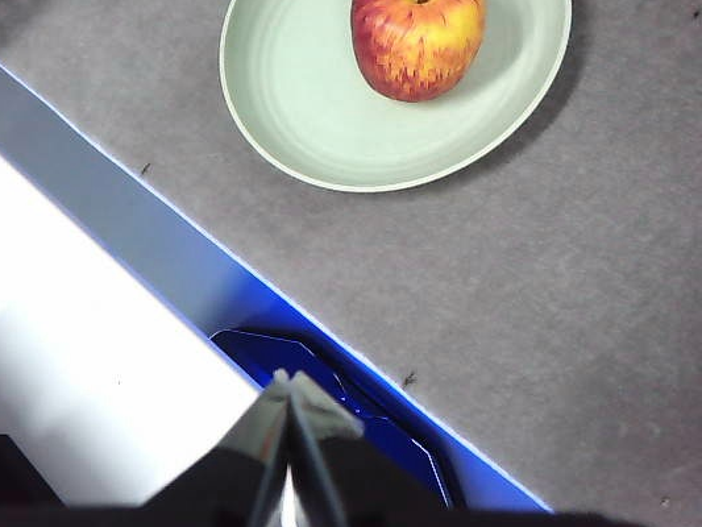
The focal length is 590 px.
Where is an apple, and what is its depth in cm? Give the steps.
Pixel: (416, 12)
Endpoints: (352, 32), (482, 32)
Apparent span = 482 - 352 = 130 px
Physical span ≈ 6.5 cm
Depth = focal length · physical span / apparent span = 590 · 6.5 / 130 = 29.5 cm
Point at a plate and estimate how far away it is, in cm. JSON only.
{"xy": [299, 98], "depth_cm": 37.4}
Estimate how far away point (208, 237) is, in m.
0.370
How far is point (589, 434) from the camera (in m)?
0.289
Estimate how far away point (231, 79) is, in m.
0.371
